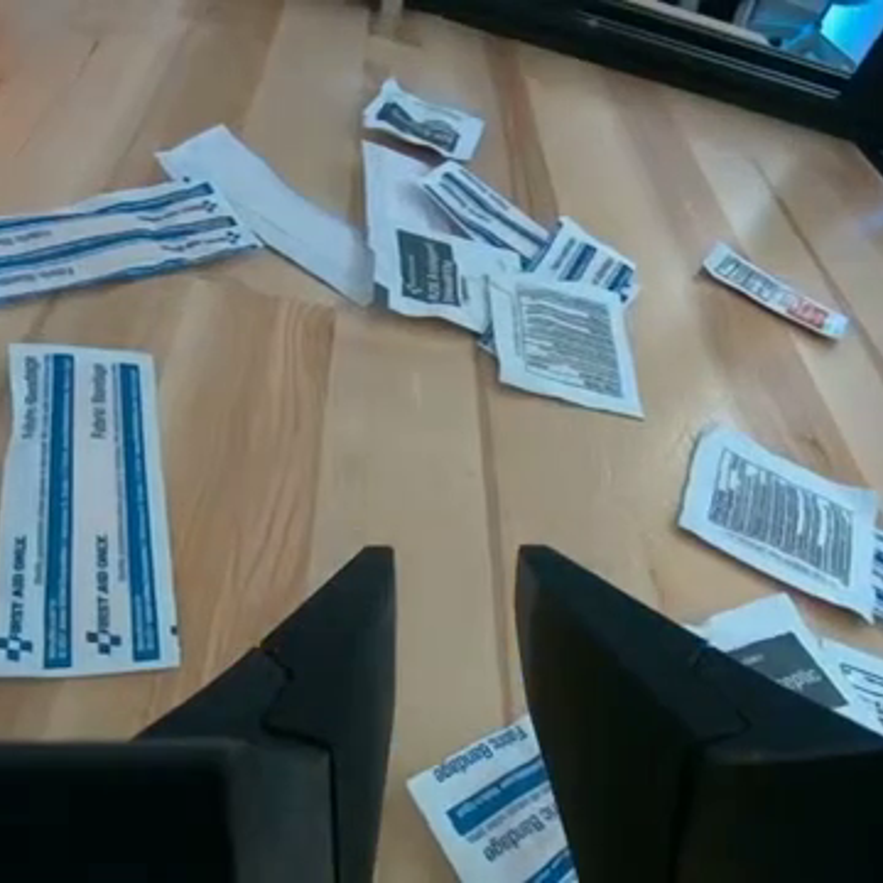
Prompt: If the blue-striped bandage packet located at (484, 212) tows the blue-striped white packet located at (84, 587) behind it, which way is the pair heading in the image, right or left?
Response: right

Prompt: Is the blue-striped white packet located at (84, 587)'s pixel column index in the image lower than the blue-striped bandage packet located at (484, 212)'s?
Response: yes

Prompt: Scanning the photo bottom row first and moving up, which gets encountered earlier, the blue-striped bandage packet located at (484, 212) or the blue-striped white packet located at (84, 587)?
Response: the blue-striped white packet

